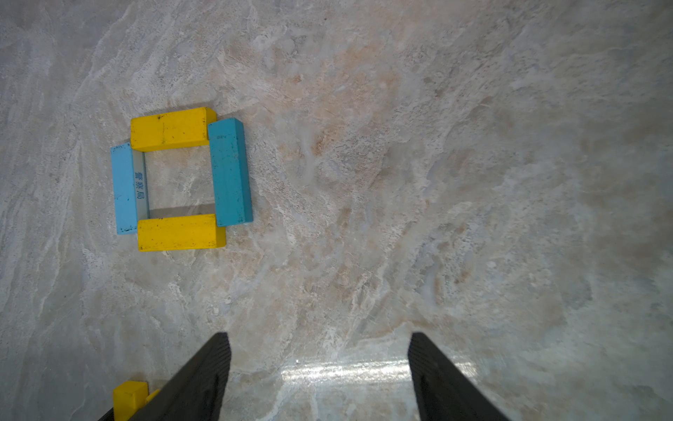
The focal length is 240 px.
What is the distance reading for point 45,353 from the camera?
0.282 m

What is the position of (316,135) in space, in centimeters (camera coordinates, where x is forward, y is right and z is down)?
(21.0, -0.5, -6.3)

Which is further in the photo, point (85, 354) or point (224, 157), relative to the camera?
point (85, 354)

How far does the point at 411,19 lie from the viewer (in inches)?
7.61

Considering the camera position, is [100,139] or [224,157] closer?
[224,157]

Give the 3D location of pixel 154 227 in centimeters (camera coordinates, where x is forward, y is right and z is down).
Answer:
(23.1, -16.5, 1.5)

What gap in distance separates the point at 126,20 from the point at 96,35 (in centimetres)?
4.5

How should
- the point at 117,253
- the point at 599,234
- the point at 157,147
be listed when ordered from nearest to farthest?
the point at 599,234 < the point at 157,147 < the point at 117,253

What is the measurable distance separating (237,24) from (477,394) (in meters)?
0.303

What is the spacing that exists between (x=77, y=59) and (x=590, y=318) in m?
0.548

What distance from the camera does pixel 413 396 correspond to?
0.185m

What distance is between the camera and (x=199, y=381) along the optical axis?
73 mm

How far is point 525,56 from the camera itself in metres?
0.173

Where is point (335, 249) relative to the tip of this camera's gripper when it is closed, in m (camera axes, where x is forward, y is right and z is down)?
(0.108, 0.011, -0.020)

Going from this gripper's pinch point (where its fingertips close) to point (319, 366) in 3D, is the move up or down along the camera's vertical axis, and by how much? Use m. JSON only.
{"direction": "down", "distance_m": 0.074}

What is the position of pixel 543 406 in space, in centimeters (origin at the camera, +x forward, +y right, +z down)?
(16.5, 15.5, 12.7)

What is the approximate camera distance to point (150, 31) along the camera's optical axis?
25.8 cm

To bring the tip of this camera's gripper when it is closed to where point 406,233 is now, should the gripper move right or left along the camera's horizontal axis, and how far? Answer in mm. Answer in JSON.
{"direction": "right", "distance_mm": 67}

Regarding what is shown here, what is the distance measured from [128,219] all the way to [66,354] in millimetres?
181

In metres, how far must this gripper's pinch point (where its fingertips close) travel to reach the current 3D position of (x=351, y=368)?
0.126

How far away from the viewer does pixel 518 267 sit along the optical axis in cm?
17.1

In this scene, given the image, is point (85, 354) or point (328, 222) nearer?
point (328, 222)

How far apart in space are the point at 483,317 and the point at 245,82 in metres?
0.277

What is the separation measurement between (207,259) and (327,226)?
12.5cm

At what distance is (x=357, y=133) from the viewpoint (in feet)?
0.661

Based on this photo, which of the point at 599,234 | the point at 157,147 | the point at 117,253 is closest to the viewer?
the point at 599,234

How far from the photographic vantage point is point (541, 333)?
0.166 m
